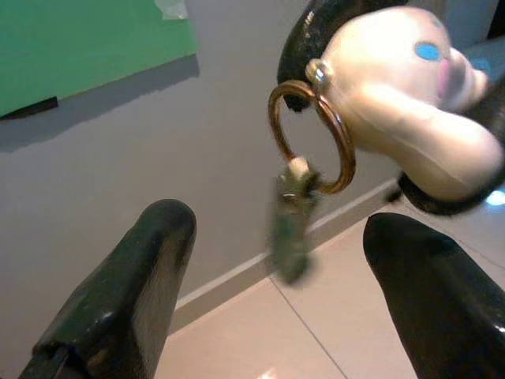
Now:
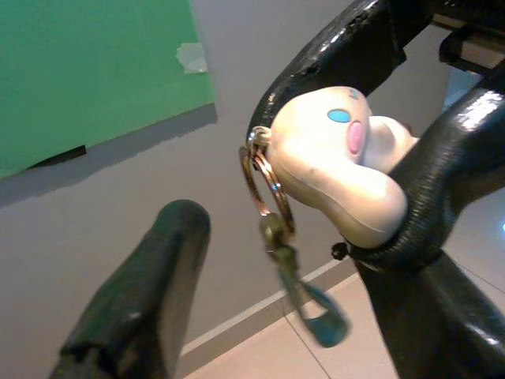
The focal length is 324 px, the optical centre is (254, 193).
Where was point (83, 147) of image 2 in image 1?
[54, 98]
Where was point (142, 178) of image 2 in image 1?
[120, 135]
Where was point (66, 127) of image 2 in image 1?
[34, 76]
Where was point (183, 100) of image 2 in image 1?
[162, 50]
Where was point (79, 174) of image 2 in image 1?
[52, 129]
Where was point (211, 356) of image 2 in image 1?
[196, 314]
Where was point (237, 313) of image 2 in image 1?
[221, 273]
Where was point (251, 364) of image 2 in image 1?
[235, 320]
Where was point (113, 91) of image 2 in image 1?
[84, 37]
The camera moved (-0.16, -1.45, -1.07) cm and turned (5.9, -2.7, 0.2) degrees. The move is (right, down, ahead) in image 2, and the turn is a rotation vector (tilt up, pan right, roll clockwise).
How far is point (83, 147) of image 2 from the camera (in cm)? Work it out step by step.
Match in image 1: (54, 98)
Lens distortion: small
With the camera's turn undone = (54, 98) rotated by (-5.9, 2.7, -0.2) degrees = (79, 136)
Shift in y = 136 − 147 = -11 px
Pixels from centre = 136 − 193 = -57 px
Depth = (focal length × move down − pixels from centre × move ahead) / shift = (324 × (-1.45) − (-57) × (-1.07)) / (-11) = (-469.8 − 60.99) / (-11) = -530.79 / (-11) = 48.3 cm
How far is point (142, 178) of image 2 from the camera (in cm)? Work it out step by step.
Match in image 1: (120, 135)
Lens distortion: small
With the camera's turn undone = (120, 135) rotated by (-5.9, 2.7, -0.2) degrees = (139, 170)
Shift in y = 170 − 178 = -8 px, too small to triangulate
Depth by eye ≈ 57.0 cm
